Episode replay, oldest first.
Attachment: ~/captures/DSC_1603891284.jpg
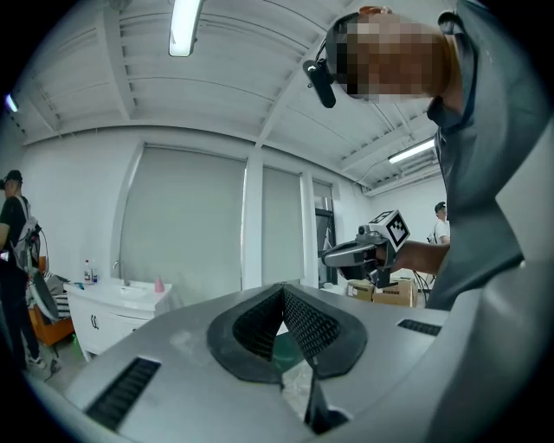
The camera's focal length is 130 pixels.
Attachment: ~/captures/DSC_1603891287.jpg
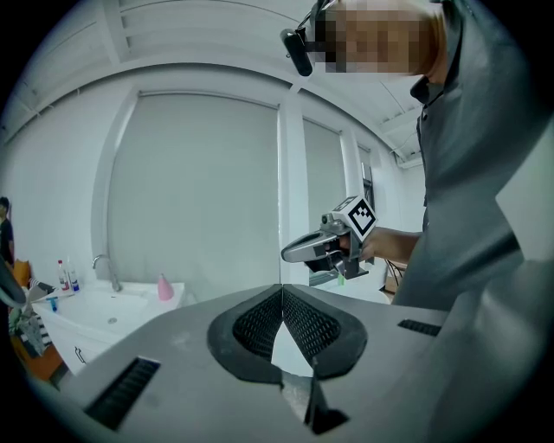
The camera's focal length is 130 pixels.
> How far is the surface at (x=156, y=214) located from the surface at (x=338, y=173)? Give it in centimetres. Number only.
198
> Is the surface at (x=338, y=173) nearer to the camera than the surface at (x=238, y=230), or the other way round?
surface at (x=238, y=230)
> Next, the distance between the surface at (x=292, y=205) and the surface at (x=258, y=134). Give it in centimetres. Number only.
81
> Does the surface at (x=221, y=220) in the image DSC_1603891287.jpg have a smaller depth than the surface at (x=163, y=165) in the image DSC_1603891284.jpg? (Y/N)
Y
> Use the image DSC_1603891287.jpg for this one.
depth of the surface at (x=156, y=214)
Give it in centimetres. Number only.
80
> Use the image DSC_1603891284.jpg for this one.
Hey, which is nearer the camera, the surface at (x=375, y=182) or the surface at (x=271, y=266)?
surface at (x=271, y=266)
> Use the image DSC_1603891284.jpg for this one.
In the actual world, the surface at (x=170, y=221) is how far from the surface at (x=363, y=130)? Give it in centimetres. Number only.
299
